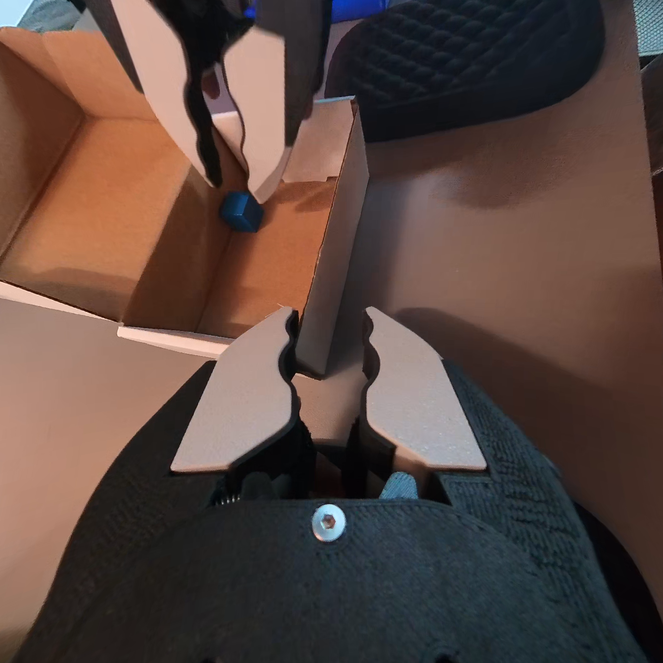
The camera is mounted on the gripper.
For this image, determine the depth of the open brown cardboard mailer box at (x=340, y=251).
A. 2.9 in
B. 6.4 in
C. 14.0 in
B
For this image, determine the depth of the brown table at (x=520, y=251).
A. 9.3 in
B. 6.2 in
B
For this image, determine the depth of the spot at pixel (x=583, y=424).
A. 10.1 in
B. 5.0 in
B
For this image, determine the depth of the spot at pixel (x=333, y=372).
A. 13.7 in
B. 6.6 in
B
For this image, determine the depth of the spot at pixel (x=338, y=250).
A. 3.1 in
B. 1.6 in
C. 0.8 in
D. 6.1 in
D
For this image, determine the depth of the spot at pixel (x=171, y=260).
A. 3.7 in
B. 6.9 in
B
